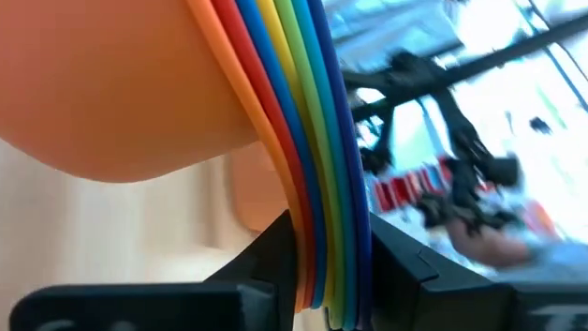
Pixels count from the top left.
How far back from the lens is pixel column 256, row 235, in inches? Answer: approx. 13.7 inches
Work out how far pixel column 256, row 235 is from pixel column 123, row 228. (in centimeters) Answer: approx. 16.8 centimeters
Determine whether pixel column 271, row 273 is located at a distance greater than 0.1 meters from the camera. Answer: no
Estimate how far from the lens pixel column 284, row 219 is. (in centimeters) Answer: approx. 9.4 centimeters
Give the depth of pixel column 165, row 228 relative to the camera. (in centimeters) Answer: approx. 23.9 centimeters
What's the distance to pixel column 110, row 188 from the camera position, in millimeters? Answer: approx. 199 millimeters
